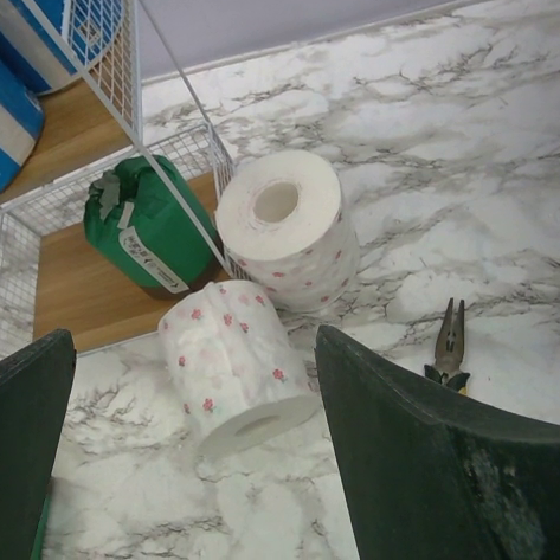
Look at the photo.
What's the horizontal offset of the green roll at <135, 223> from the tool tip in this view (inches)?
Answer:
2.4 inches to the left
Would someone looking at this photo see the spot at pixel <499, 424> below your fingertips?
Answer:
yes
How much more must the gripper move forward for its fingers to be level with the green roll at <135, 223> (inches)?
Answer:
about 9.0 inches
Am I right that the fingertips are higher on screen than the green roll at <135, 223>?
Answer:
no
